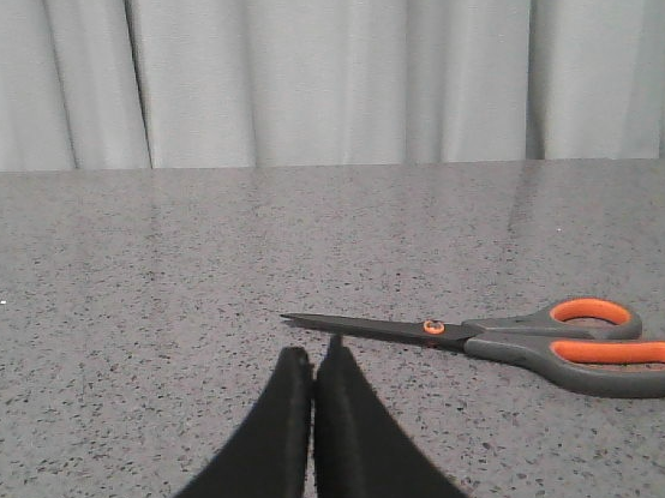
1. Is it the case that point (424, 280) is closer to the camera than the scissors at (507, 339)? (yes/no)
no
2. Point (202, 269) closer than 1000 mm to the lens? (yes/no)
yes
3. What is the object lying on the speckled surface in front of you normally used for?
Cutting things
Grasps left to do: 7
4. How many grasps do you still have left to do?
7 grasps
5. Along the viewing direction, how far away is point (192, 353)? Reply in plain English.
Point (192, 353) has a depth from the camera of 297 mm.
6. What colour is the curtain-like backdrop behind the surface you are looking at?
White or light grey
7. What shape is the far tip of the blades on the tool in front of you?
Narrow and pointed
